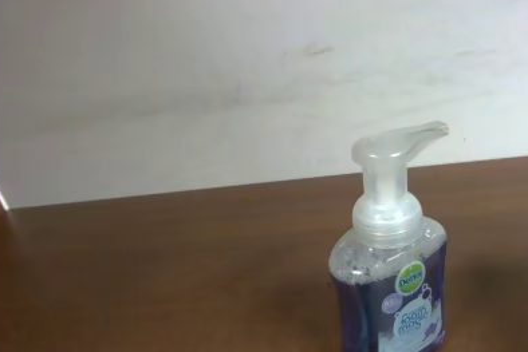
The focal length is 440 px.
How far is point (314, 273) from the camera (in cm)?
42.7
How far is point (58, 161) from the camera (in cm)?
64.1
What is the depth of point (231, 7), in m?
0.528
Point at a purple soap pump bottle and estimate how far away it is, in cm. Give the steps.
Location: (387, 254)
Edge pixels: (333, 251), (444, 253)
Span in pixels = √((444 - 333)² + (253 - 251)²) = 111 px
True span ≈ 7.0 cm
Depth = focal length × true span / span in pixels = 440 × 7.0 / 111 = 27.7 cm
